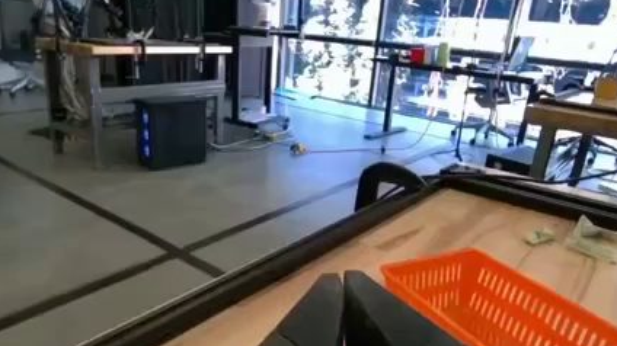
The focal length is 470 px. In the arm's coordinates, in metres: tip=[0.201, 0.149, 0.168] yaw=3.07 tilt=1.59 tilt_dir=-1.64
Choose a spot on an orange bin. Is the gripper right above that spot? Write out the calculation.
Orange bin: pixel (550, 342)
Going straight down, the gripper lands: below the image
Error right in the image ≈ 0.196 m
Error up in the image ≈ 0.219 m
Image right, in the arm's axes = (cos(yaw), sin(yaw)) = (cos(3.07), sin(3.07)) = (-0.997, 0.072)
Image up, in the arm's axes = (-sin(yaw), cos(yaw)) = (-0.072, -0.997)
Move = error right × image right + error up × image up = 0.196 × (-0.997, 0.072) + 0.219 × (-0.072, -0.997) = (-0.211, -0.204) m
New position = tip + move = (0.201, 0.149) + (-0.211, -0.204) = (-0.010, -0.055) m
Length of the move = √((-0.211)² + (-0.204)²) = 0.293 m
Lined up (within 0.02 m)? 0.293 ≥ 0.02, so no
